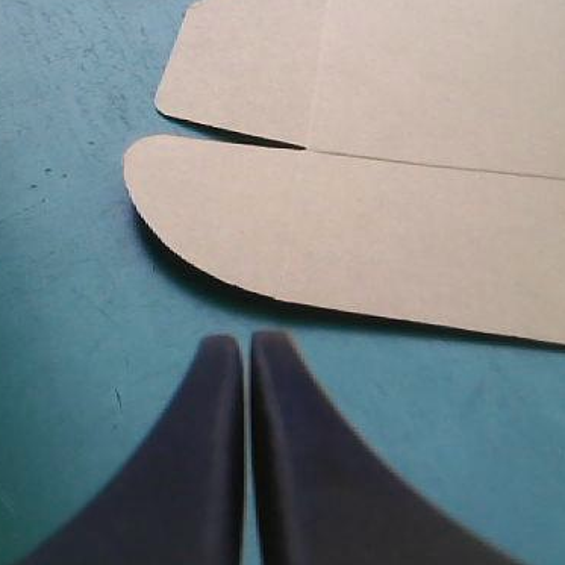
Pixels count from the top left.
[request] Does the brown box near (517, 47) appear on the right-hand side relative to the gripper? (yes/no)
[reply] Yes.
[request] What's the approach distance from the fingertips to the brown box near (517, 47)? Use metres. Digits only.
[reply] 0.377
